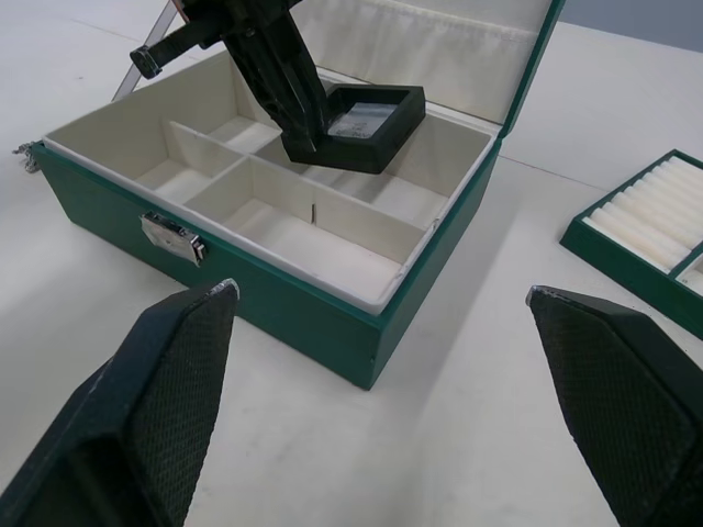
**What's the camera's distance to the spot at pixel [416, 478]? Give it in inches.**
7.3 inches from the camera.

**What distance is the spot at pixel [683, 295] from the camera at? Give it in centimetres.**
The spot at pixel [683, 295] sits about 24.6 centimetres away.

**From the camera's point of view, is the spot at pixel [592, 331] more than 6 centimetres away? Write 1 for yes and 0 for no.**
1

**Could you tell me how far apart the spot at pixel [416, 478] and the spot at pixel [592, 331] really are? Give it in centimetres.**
roughly 13.4 centimetres

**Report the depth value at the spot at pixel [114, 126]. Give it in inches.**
Its depth is about 10.7 inches.

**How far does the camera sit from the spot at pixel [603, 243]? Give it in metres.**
0.274 metres.

